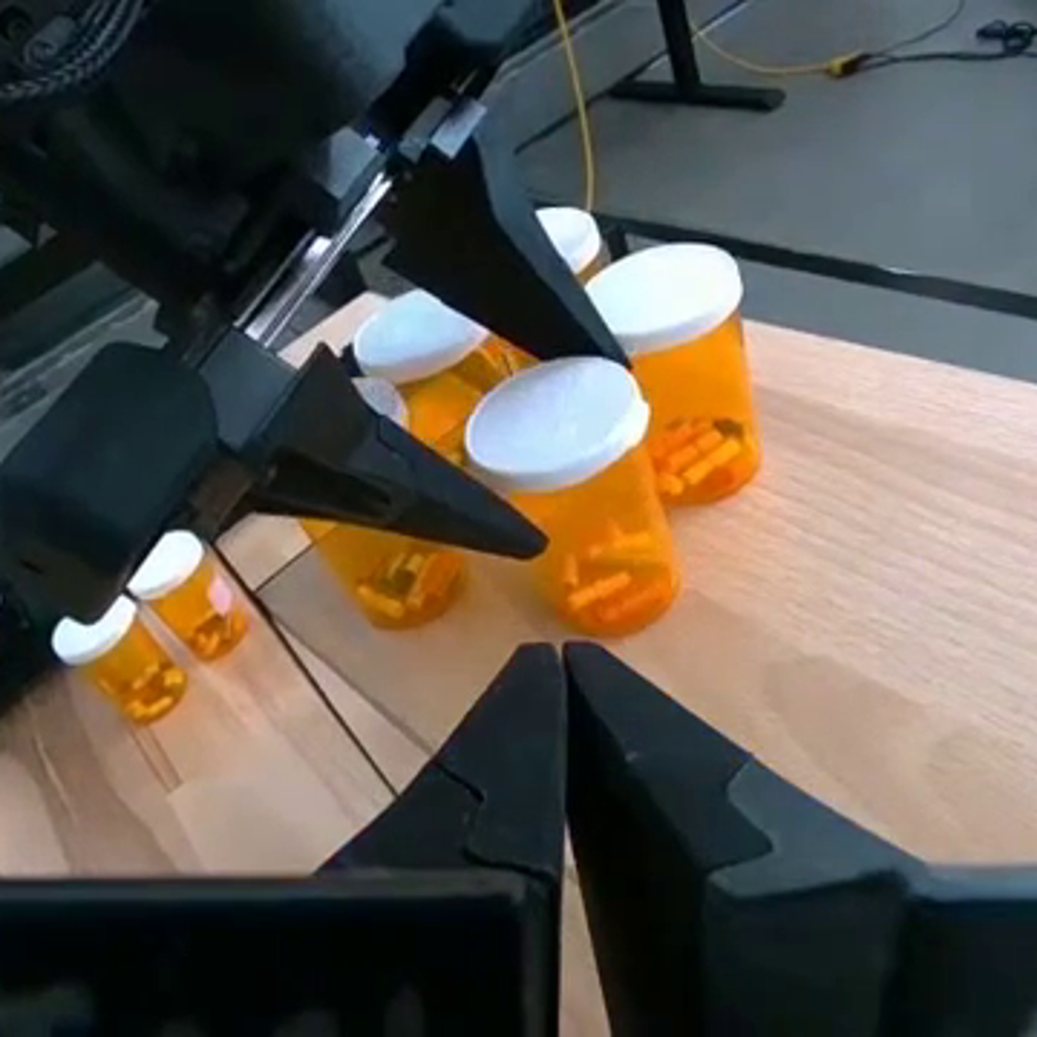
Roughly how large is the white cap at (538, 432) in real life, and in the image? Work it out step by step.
Physical span ≈ 4.6 cm
Edge pixels: (474, 465), (636, 384)
Span in the image = √((636 - 474)² + (465 - 384)²) = 181 px
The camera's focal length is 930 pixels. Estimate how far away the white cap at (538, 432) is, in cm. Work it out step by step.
Distance = focal length × physical span / span in the image = 930 × 4.6 / 181 = 23.6 cm
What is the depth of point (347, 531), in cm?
27.4
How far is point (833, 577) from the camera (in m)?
0.240
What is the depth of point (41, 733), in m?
0.548
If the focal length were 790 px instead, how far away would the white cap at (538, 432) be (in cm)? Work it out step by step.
Distance = focal length × physical span / span in the image = 790 × 4.6 / 181 = 20.1 cm
